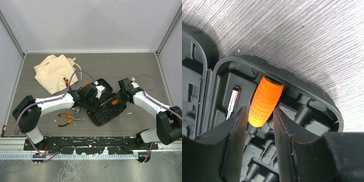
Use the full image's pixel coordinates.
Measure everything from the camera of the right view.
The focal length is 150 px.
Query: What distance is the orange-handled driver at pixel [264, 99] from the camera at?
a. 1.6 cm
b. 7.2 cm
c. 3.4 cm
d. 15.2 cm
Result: d
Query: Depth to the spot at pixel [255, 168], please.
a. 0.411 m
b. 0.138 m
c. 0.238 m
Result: c
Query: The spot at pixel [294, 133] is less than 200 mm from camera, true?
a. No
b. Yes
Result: b
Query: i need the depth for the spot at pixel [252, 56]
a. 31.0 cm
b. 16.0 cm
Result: b
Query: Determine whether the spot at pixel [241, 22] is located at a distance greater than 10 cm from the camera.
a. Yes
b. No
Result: a
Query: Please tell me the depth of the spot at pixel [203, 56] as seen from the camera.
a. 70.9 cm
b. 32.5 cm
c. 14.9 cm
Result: c
